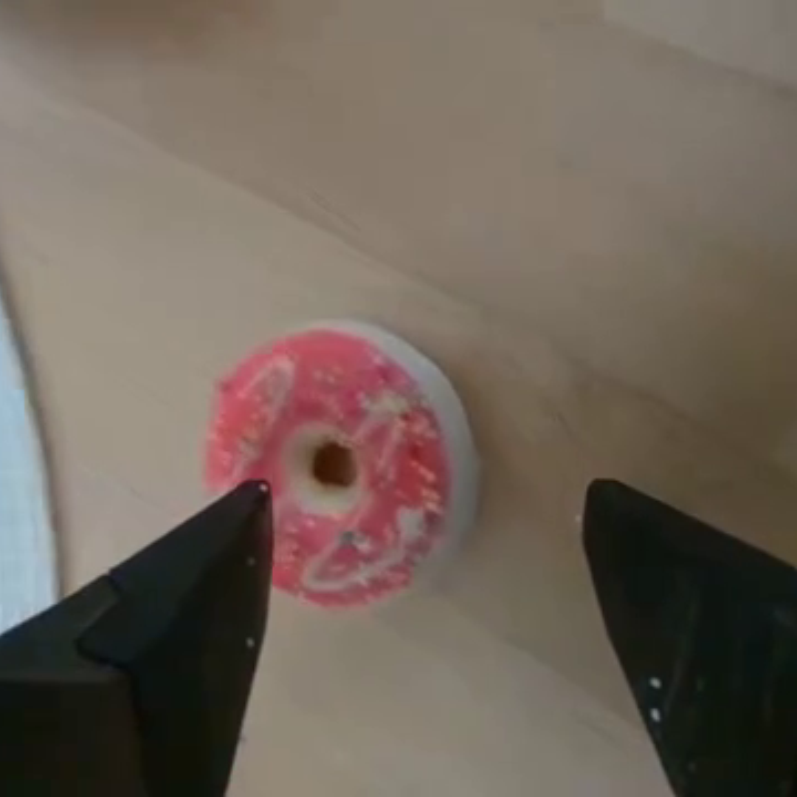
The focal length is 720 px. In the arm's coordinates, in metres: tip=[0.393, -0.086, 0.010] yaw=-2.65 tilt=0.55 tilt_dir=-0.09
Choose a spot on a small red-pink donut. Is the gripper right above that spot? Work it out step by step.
Small red-pink donut: pixel (330, 463)
Where the gripper would land: (451, 518)
Offset right in the image ≈ -0.024 m
Offset up in the image ≈ 0.006 m
Image right, in the arm's axes = (cos(yaw), sin(yaw)) = (cos(-2.65), sin(-2.65)) = (-0.882, -0.472)
Image up, in the arm's axes = (-sin(yaw), cos(yaw)) = (0.472, -0.882)
Move = offset right · image right + offset up · image up = -0.024 · (-0.882, -0.472) + 0.006 · (0.472, -0.882) = (0.024, 0.006) m
Goal = tip + move = (0.393, -0.086) + (0.024, 0.006) = (0.417, -0.080) m
Distance to move = √(0.024² + 0.006²) = 0.025 m
Lined up (within 0.02 m)? 0.025 ≥ 0.02, so no
